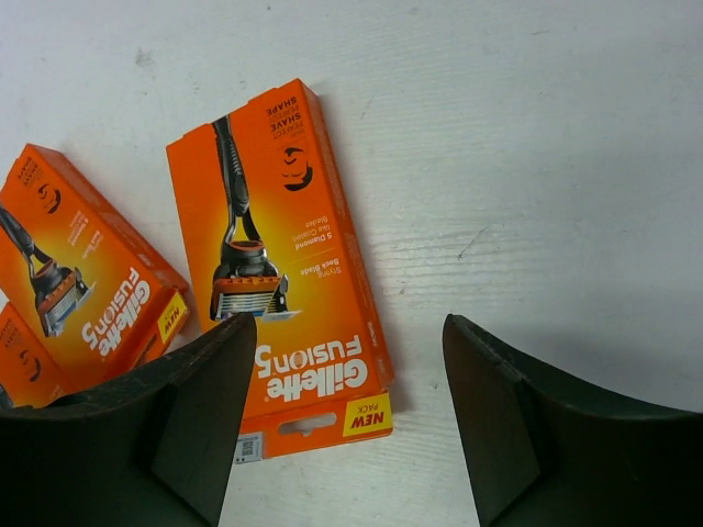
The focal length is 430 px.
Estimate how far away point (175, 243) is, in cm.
29.4
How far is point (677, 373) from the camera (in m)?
0.189
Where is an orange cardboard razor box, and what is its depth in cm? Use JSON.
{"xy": [269, 236], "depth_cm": 23.9}
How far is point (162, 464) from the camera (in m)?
0.078
